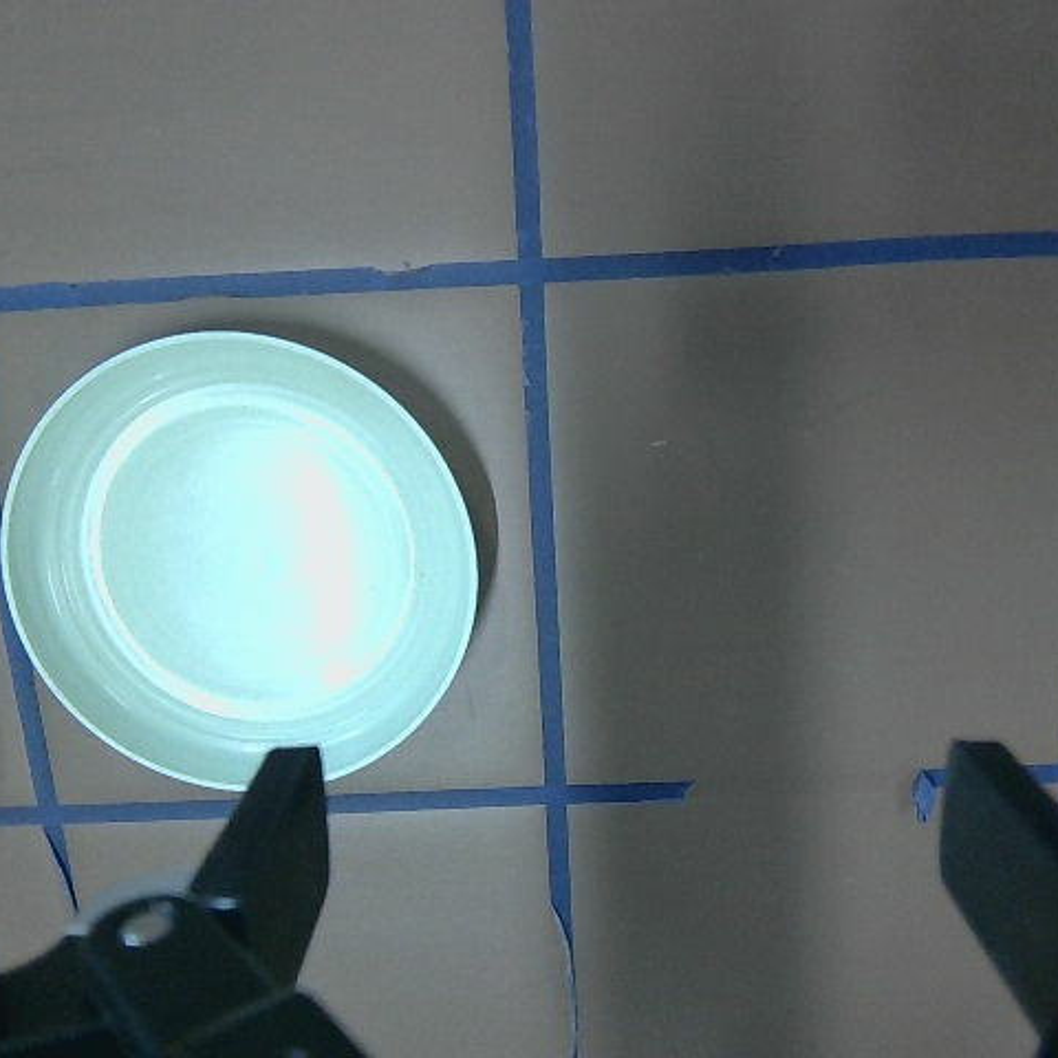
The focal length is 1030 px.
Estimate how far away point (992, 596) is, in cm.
45.4
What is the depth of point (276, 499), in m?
0.440
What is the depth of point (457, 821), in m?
0.484
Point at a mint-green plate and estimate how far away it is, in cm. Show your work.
Location: (239, 549)
Opposite edges: (5, 585), (469, 531)
Size in pixels = sqrt((469 - 5)**2 + (585 - 531)**2) = 467 px
Physical size ~ 19.5 cm
Distance from the camera = focal length * physical size / size in pixels = 1030 * 19.5 / 467 = 43.0 cm
